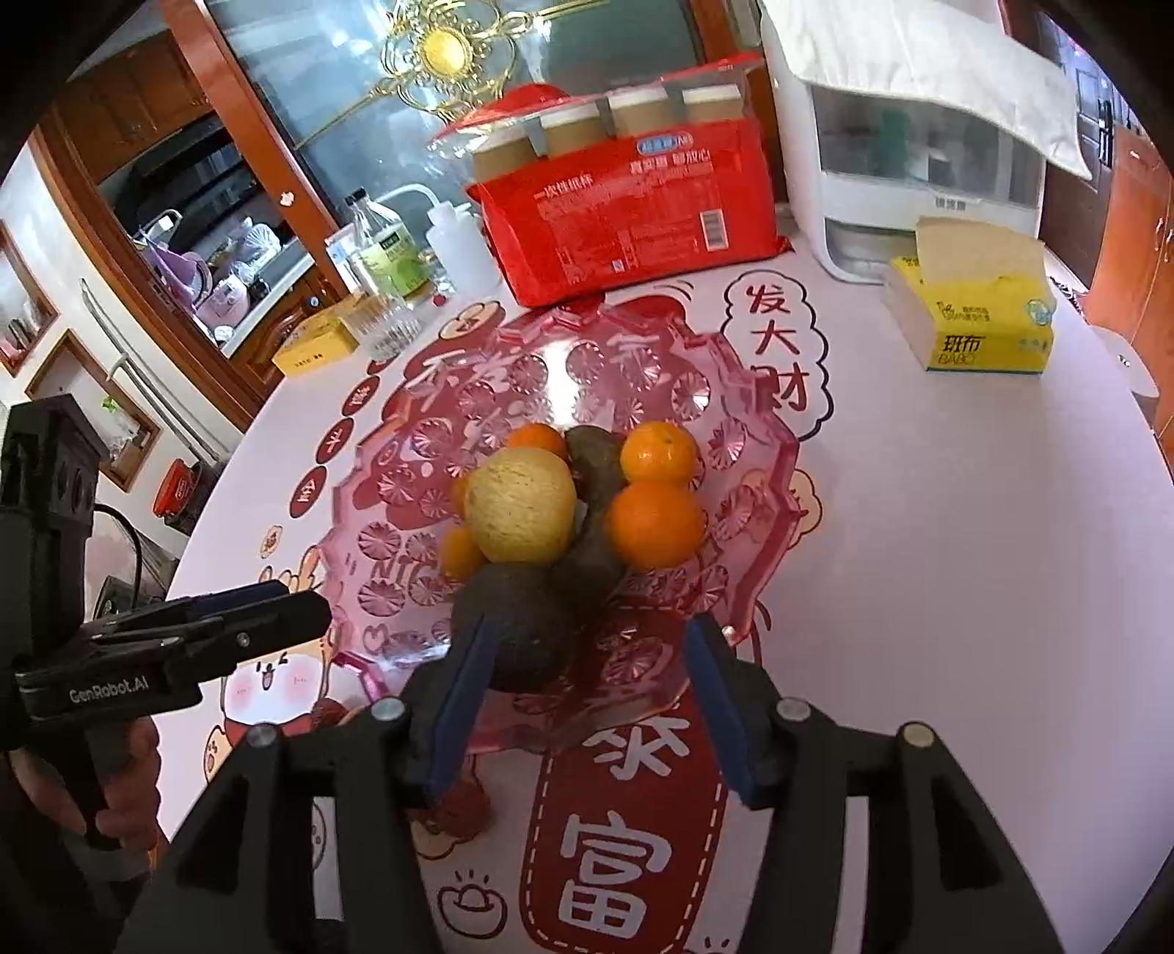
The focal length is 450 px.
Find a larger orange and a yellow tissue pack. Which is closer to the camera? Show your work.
Larger orange: at (654, 518), depth ≈ 20.0 cm
Yellow tissue pack: at (955, 332), depth ≈ 22.1 cm
Compare the depths: 20.0 < 22.1
Closer: larger orange
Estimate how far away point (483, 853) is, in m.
0.186
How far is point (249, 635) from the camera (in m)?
0.116
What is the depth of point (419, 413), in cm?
30.5
